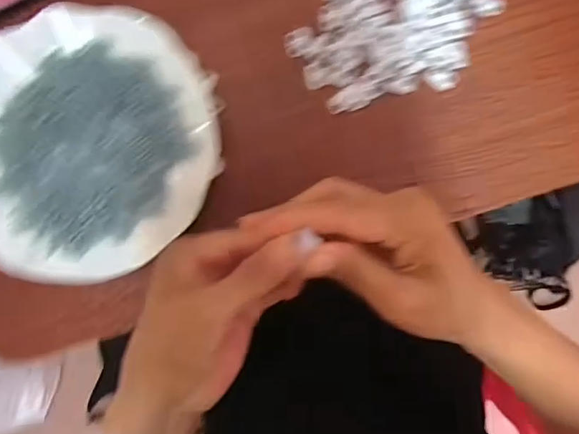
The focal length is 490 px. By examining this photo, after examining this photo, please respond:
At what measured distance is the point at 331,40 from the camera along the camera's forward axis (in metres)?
0.359

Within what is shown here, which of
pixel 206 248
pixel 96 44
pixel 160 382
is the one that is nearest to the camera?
pixel 160 382

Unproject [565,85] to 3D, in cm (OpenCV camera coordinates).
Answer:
(20.8, -9.9, 35.8)

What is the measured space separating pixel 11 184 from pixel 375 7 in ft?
0.963

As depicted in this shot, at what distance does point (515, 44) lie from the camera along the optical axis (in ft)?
1.227

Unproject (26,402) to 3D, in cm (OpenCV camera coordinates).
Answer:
(-42.0, 29.6, 81.4)

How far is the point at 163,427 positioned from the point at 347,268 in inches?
4.96

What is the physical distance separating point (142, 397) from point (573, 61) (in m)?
0.375

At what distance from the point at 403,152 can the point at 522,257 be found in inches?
20.88

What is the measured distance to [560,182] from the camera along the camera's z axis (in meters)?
0.343

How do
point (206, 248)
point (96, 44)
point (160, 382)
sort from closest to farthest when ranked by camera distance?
1. point (160, 382)
2. point (206, 248)
3. point (96, 44)

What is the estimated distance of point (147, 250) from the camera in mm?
338

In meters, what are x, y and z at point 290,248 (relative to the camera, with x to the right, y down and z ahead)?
(0.001, 0.016, 0.255)

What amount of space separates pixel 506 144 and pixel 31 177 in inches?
13.64

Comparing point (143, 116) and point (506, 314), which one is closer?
point (506, 314)

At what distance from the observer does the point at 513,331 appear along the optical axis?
0.960 feet

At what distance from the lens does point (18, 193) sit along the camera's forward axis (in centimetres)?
36.6

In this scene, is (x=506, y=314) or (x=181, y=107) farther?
(x=181, y=107)

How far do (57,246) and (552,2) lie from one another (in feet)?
1.348

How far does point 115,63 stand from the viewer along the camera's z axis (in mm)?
345

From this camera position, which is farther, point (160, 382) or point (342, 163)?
point (342, 163)

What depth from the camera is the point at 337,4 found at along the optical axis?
0.357 meters

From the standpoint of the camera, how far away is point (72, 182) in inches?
14.09
